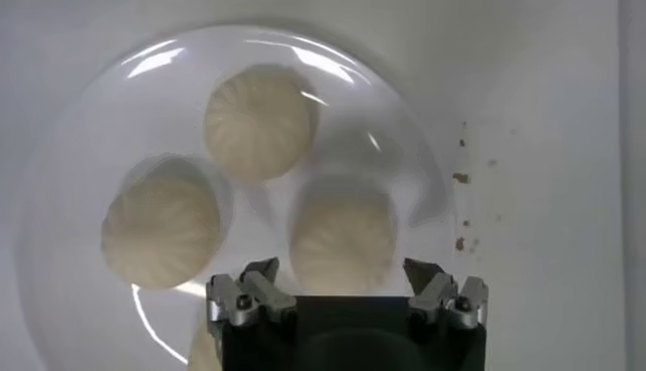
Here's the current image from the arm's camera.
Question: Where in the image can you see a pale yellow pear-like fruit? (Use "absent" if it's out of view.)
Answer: absent

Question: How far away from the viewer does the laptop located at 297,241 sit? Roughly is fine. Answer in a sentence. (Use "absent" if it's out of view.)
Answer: absent

Question: At which pixel can you see a steamed bun, and how far away, in m? (Use "absent" if it's out of view.)
Answer: 342,244, 0.24 m

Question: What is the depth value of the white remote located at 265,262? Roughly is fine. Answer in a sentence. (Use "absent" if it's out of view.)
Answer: absent

